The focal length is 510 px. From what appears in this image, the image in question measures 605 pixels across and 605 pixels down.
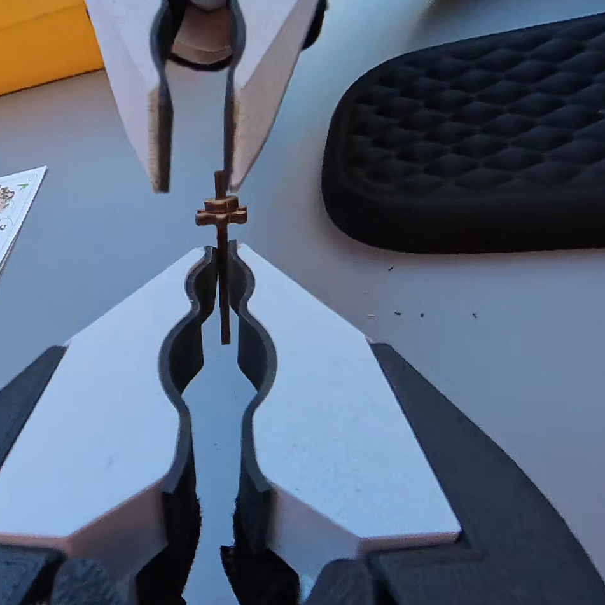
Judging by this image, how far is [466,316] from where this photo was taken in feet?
0.637

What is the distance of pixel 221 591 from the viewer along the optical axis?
154 millimetres

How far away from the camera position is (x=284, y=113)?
296 millimetres

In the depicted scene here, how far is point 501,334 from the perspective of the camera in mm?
188

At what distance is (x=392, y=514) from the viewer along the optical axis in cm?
7.0

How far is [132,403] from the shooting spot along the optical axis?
0.264 feet

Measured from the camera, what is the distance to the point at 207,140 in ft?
0.980

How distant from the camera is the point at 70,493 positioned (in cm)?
6.6
